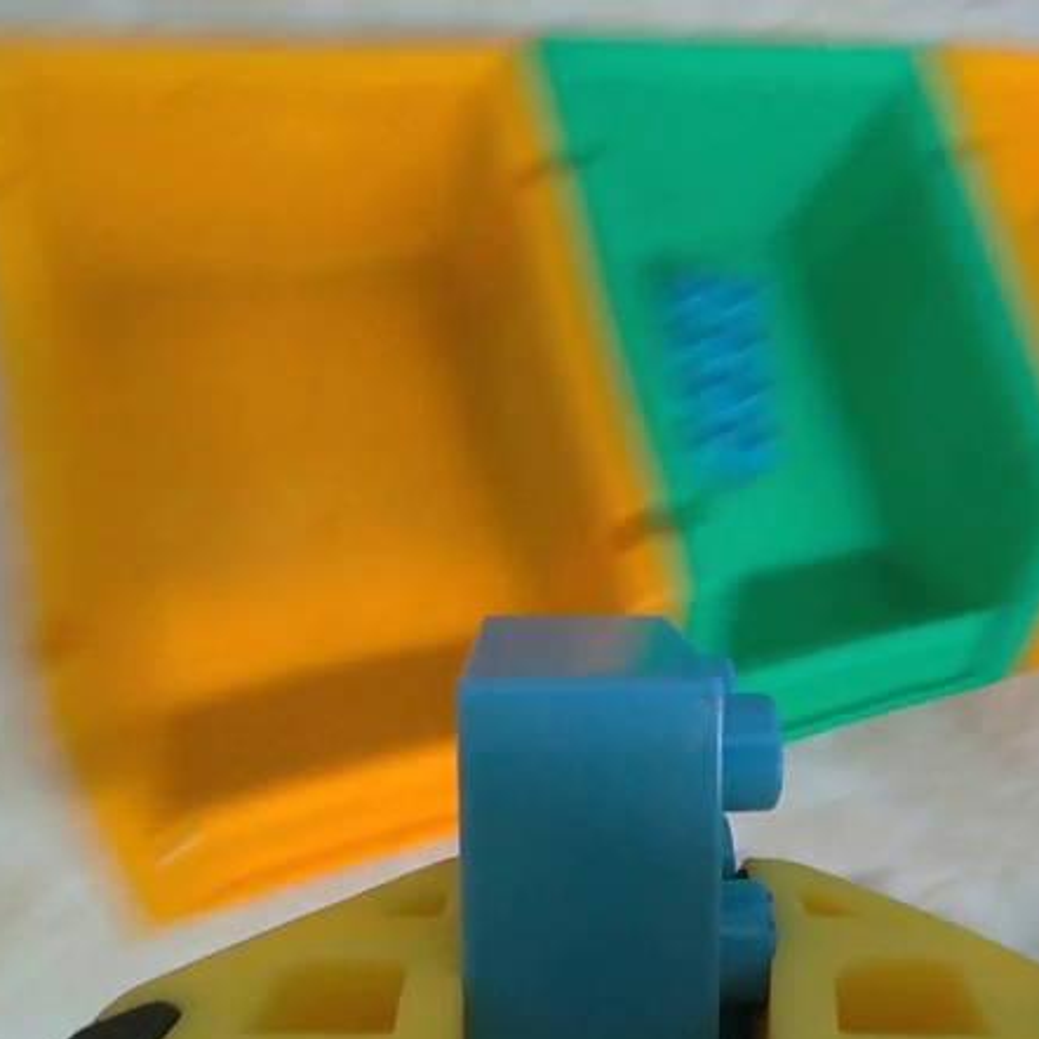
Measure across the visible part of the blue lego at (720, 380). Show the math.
True span ≈ 6.6 cm
Edge pixels: (712, 271), (729, 484)
Apparent span = √((729 − 712)² + (484 − 271)²) = 214 px
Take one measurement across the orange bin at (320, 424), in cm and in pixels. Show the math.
True span ≈ 11.6 cm
Edge pixels: (25, 489), (603, 350)
Apparent span = √((603 − 25)² + (489 − 350)²) = 594 px
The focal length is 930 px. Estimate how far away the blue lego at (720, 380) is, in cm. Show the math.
Depth = focal length × true span ÷ apparent span = 930 × 6.6 ÷ 214 = 28.7 cm
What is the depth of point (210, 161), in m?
0.222
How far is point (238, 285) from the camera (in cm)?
26.1
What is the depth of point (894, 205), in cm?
27.2
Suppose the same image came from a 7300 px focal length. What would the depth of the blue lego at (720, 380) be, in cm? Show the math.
Depth = focal length × true span ÷ apparent span = 7300 × 6.6 ÷ 214 = 225.1 cm
